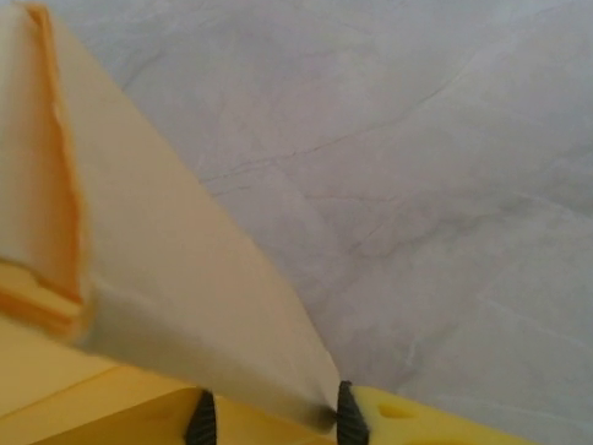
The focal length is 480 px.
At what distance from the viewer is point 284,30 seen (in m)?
0.175

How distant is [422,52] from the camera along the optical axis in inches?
6.48

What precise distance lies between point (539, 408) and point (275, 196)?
96 millimetres

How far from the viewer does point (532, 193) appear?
14.6cm

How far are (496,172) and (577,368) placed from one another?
2.31 inches

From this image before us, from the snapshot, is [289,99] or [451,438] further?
[289,99]

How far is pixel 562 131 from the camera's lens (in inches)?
5.89

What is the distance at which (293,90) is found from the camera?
6.60 inches

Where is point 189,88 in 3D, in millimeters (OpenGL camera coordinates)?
(-39, 49, -174)

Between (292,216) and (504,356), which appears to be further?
(292,216)

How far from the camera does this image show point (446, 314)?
139mm

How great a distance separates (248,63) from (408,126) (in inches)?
2.44

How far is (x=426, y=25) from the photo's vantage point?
0.548 feet

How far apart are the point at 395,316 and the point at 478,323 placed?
23mm

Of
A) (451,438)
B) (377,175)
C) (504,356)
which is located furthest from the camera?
(377,175)

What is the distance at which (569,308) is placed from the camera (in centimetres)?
13.5

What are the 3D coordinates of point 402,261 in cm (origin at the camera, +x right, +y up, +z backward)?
(3.1, -1.2, -14.5)

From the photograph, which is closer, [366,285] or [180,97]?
[366,285]

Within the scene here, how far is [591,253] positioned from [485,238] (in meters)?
0.028

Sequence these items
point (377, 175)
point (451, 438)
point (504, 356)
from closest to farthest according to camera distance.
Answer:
point (451, 438) < point (504, 356) < point (377, 175)

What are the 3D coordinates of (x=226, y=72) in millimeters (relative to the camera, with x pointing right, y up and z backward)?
(-26, 54, -174)

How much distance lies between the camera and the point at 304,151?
160 mm

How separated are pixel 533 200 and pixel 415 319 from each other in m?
0.049
